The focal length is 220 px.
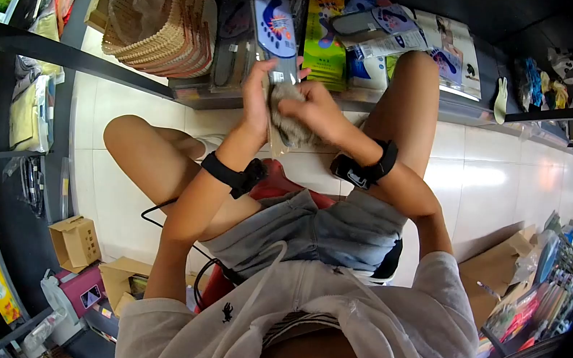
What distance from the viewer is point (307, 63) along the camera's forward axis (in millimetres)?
451

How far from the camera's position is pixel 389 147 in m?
0.28

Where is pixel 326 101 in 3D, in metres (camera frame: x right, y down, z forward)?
(0.049, -0.091, 0.251)

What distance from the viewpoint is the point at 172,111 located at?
786mm

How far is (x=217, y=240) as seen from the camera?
1.181 feet

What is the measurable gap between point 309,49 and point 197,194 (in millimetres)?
398

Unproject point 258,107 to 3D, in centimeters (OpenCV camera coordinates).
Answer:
(-3.3, -8.5, 25.7)

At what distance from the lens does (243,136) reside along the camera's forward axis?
0.886ft

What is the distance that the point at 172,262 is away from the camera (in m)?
0.26

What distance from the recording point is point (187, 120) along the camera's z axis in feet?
2.54

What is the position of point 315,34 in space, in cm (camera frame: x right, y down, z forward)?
(7.5, -33.7, 44.3)

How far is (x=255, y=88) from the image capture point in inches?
9.72

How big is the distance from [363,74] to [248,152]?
0.37 metres

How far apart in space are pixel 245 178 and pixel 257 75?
14.8cm

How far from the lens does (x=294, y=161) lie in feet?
2.71
